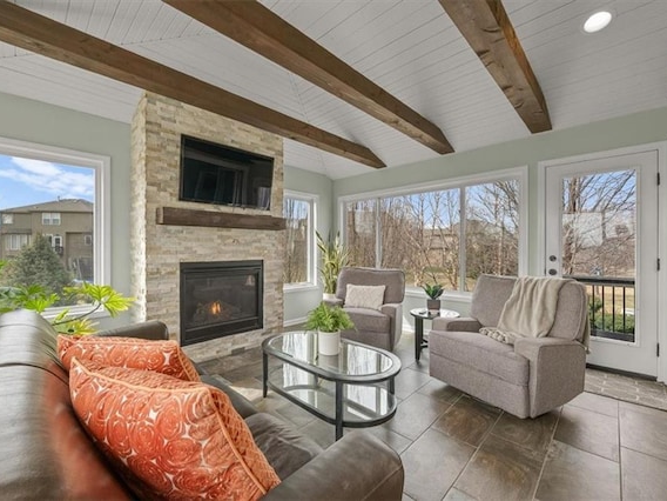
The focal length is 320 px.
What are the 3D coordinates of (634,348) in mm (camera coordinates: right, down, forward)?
(2817, 919, 3031)

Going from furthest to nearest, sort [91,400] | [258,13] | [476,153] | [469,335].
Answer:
[476,153] > [469,335] > [258,13] > [91,400]

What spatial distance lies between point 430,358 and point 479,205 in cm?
222

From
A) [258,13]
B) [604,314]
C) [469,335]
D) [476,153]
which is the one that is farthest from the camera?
[476,153]

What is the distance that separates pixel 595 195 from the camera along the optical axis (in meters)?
3.22

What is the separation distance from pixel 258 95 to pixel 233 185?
1001 millimetres

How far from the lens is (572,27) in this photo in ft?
7.70

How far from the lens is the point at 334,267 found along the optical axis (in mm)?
5009

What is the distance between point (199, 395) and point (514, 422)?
2.36 metres

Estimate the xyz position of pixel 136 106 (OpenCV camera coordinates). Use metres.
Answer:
(-2.01, -1.46, 3.17)

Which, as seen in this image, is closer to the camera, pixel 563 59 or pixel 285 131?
pixel 563 59

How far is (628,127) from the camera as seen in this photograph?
3.03 metres

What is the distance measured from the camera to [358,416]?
6.47ft

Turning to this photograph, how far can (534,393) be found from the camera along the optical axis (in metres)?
2.16

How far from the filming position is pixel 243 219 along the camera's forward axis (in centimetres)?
366

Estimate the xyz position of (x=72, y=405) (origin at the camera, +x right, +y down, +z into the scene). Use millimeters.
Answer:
(-681, 402, 807)

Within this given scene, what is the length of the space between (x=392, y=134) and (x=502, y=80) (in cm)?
166

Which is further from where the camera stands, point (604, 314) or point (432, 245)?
point (432, 245)

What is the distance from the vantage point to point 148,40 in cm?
243

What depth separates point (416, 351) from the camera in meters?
3.38

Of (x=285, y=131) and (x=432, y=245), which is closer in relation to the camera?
(x=285, y=131)

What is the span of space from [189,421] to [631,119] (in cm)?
418

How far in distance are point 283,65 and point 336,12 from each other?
550 mm
